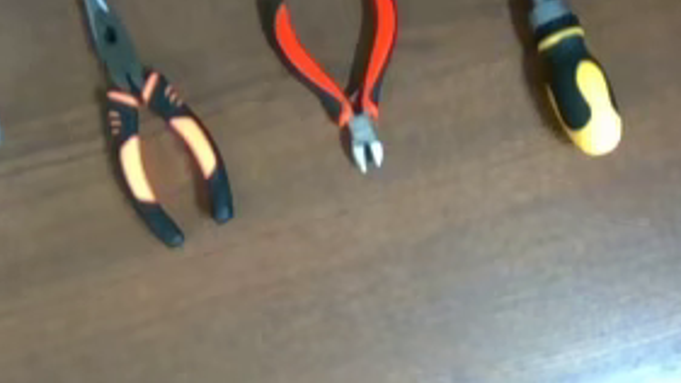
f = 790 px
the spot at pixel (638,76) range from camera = 18.3 in
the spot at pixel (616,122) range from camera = 17.2 in
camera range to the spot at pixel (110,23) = 16.8 in
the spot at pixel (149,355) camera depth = 16.6 in
